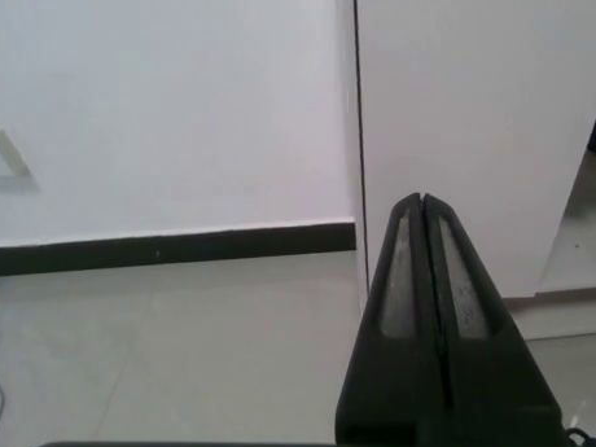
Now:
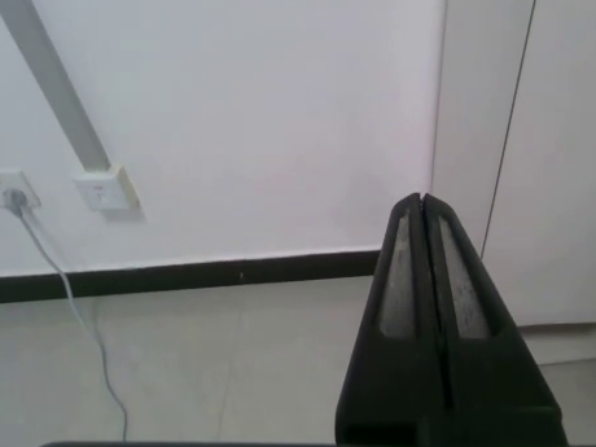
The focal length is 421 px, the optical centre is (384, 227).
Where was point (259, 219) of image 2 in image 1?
[164, 192]
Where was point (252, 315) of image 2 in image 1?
[161, 295]
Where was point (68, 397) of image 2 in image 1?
out of view
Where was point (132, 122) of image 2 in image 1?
[3, 82]
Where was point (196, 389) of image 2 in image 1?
[88, 371]
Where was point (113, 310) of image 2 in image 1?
[14, 290]
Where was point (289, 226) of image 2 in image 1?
[198, 199]
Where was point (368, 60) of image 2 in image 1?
[256, 11]
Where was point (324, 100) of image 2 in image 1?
[214, 58]
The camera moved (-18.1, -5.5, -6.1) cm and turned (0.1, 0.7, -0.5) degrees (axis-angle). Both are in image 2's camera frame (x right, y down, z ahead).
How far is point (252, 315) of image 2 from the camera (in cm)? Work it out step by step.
Match in image 1: (161, 295)
Lens distortion: small
Without the rotation = (161, 295) rotated by (-0.1, -0.7, 0.5) degrees = (154, 294)
Disparity in x = 154 - 252 = -98 px
Pixels from centre = 154 - 384 = -230 px
Depth = (focal length * move right - pixels from centre * move ahead) / disparity = (421 * (-18.1) - (-230) * (-6.1)) / (-98) = (-7620.1 - 1403) / (-98) = -9023.1 / (-98) = 92.1 cm
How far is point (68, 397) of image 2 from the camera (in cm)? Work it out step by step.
Match in image 1: out of view, so can't triangulate
Depth by eye ≈ 77.1 cm
